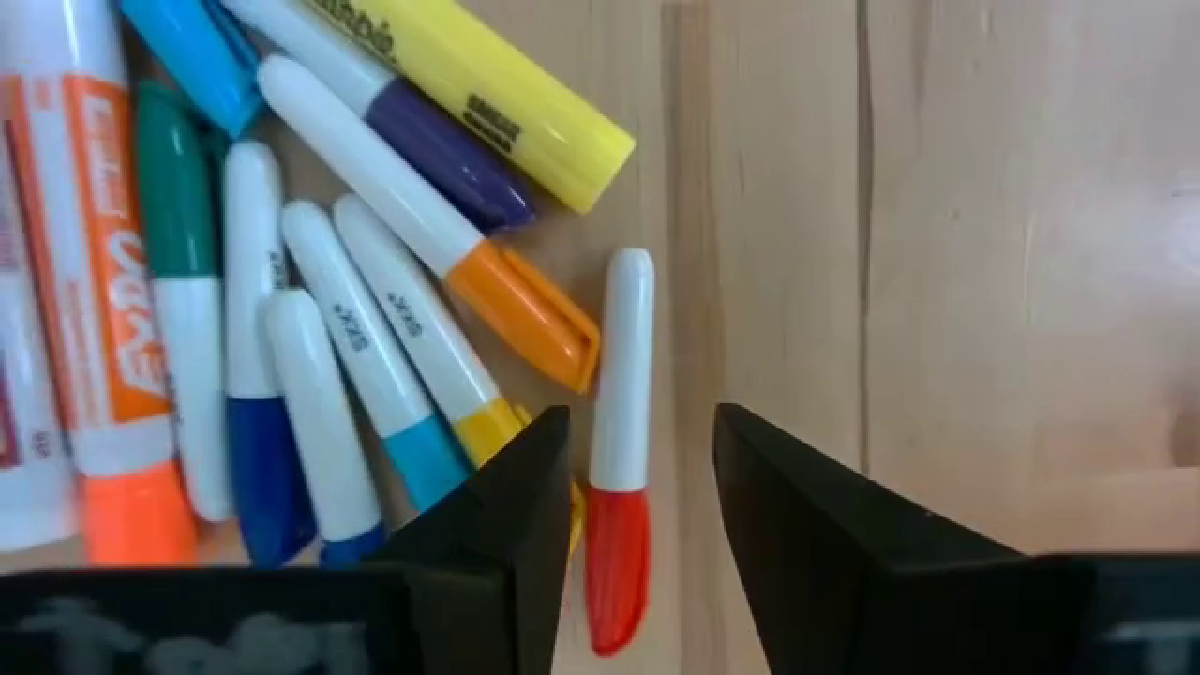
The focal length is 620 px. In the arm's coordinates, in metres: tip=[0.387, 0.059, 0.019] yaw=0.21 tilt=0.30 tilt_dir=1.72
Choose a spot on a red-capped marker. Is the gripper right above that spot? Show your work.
Red-capped marker: at (619, 512)
Going straight down, the gripper lands at: (646, 418)
Error right in the picture ~ -0.005 m
Error up in the picture ~ -0.020 m
Picture right, in the arm's axes = (cos(yaw), sin(yaw)) = (cos(0.21), sin(0.21)) = (0.978, 0.208)
Picture up, in the arm's axes = (-sin(yaw), cos(yaw)) = (-0.208, 0.978)
Move = error right * picture right + error up * picture up = -0.005 * (0.978, 0.208) + (-0.020) * (-0.208, 0.978) = (-0.001, -0.021) m
New position = tip + move = (0.387, 0.059) + (-0.001, -0.021) = (0.386, 0.038) m
Distance to move = sqrt((-0.001)**2 + (-0.021)**2) = 0.021 m
Lined up (within 0.02 m)? 0.021 >= 0.02, so no
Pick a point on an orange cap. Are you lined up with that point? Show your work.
Orange cap: at (527, 310)
Going straight down, the gripper lands at: (646, 418)
Error right in the picture ~ -0.025 m
Error up in the picture ~ 0.024 m
Picture right, in the arm's axes = (cos(yaw), sin(yaw)) = (cos(0.21), sin(0.21)) = (0.978, 0.208)
Picture up, in the arm's axes = (-sin(yaw), cos(yaw)) = (-0.208, 0.978)
Move = error right * picture right + error up * picture up = -0.025 * (0.978, 0.208) + 0.024 * (-0.208, 0.978) = (-0.029, 0.018) m
New position = tip + move = (0.387, 0.059) + (-0.029, 0.018) = (0.358, 0.077) m
Distance to move = sqrt((-0.029)**2 + 0.018**2) = 0.034 m
Lined up (within 0.02 m)? 0.034 >= 0.02, so no
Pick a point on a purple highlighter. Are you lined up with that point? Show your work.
Purple highlighter: at (456, 162)
Going straight down, the gripper lands at: (646, 418)
Error right in the picture ~ -0.038 m
Error up in the picture ~ 0.053 m
Picture right, in the arm's axes = (cos(yaw), sin(yaw)) = (cos(0.21), sin(0.21)) = (0.978, 0.208)
Picture up, in the arm's axes = (-sin(yaw), cos(yaw)) = (-0.208, 0.978)
Move = error right * picture right + error up * picture up = -0.038 * (0.978, 0.208) + 0.053 * (-0.208, 0.978) = (-0.048, 0.044) m
New position = tip + move = (0.387, 0.059) + (-0.048, 0.044) = (0.339, 0.103) m
Distance to move = sqrt((-0.048)**2 + 0.044**2) = 0.065 m
Lined up (within 0.02 m)? 0.065 >= 0.02, so no
